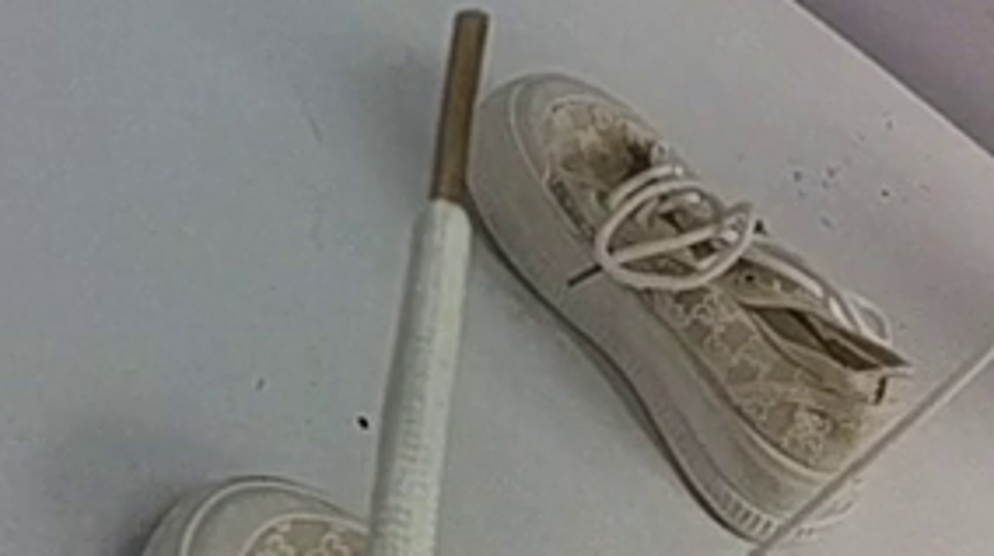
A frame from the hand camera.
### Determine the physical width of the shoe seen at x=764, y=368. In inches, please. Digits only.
3.5

